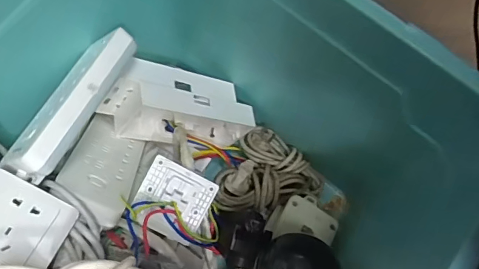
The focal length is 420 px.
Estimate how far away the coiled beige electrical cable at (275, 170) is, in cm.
60.7
